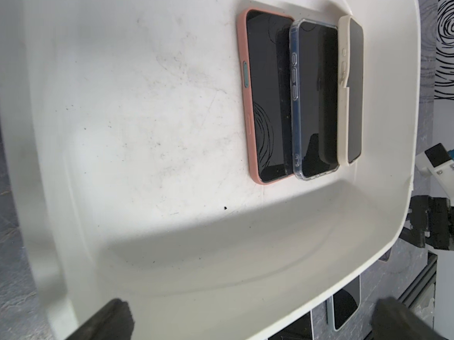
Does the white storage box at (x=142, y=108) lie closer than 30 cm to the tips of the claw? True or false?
True.
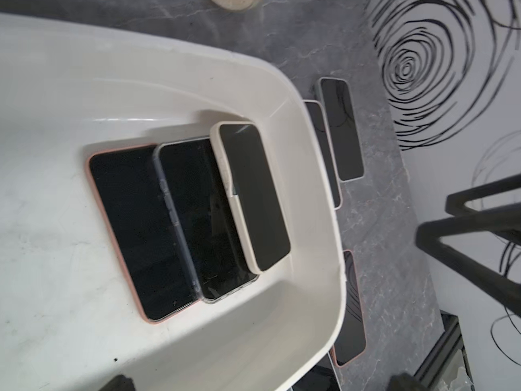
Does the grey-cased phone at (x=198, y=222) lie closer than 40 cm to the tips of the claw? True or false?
True.
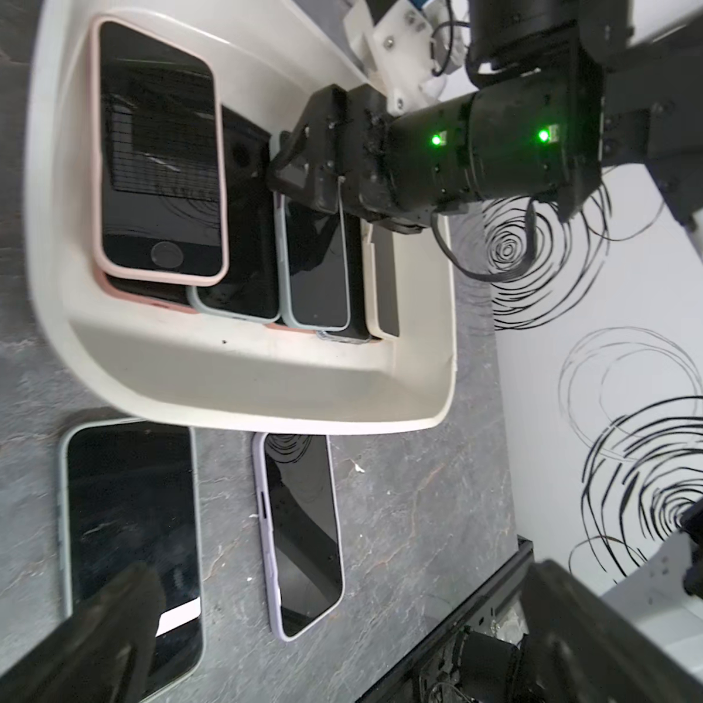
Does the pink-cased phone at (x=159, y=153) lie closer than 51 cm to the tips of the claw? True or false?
True.
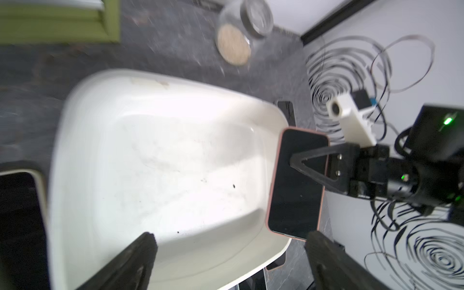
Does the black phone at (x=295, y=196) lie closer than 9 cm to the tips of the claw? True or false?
False.
